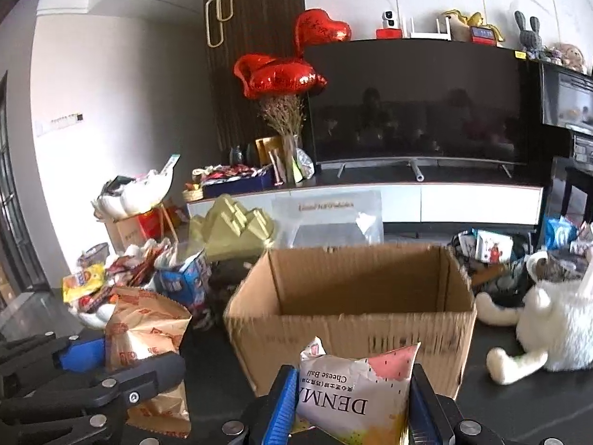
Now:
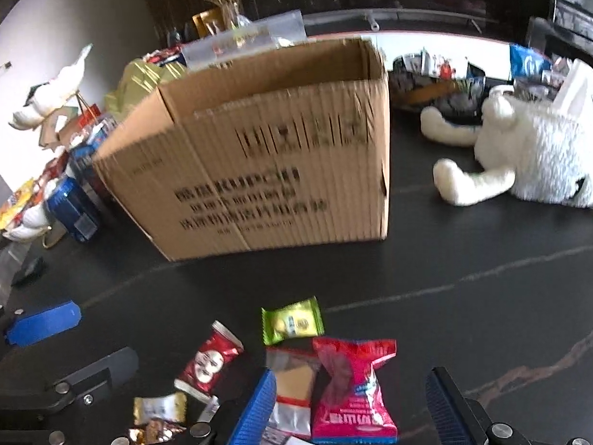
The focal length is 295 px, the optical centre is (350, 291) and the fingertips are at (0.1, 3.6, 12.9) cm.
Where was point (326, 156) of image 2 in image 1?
[427, 360]
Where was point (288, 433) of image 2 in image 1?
out of view
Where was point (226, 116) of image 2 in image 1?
[364, 324]
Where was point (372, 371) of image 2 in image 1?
out of view
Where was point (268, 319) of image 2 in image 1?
out of view
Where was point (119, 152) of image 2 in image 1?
[258, 319]
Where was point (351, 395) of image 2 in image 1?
out of view
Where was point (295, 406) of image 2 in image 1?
out of view
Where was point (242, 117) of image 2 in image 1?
[376, 327]
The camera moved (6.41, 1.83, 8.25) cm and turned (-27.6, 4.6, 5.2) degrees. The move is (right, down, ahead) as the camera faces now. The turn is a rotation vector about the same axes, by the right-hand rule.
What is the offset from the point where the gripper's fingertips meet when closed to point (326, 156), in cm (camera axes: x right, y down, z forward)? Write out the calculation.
Same point in image 1: (427, 360)
Lens distortion: too large to triangulate
Depth ~ 17.8 cm
Right of the camera ~ -1.6 cm
Down from the camera ~ -8.9 cm
Offset = (right, down, depth) - fingertips = (-1.6, -8.9, 17.8) - (0.1, 3.6, 12.9) = (-1.7, -12.5, 4.9) cm
Between the fingers? no
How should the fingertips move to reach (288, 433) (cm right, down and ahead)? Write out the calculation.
Same point in image 1: out of view, so can't triangulate
Depth ~ 18.9 cm
Right of the camera ~ -4.4 cm
Down from the camera ~ 10.0 cm
Offset = (right, down, depth) - fingertips = (-4.4, 10.0, 18.9) - (0.1, 3.6, 12.9) = (-4.5, 6.4, 6.0) cm
Between the fingers? no
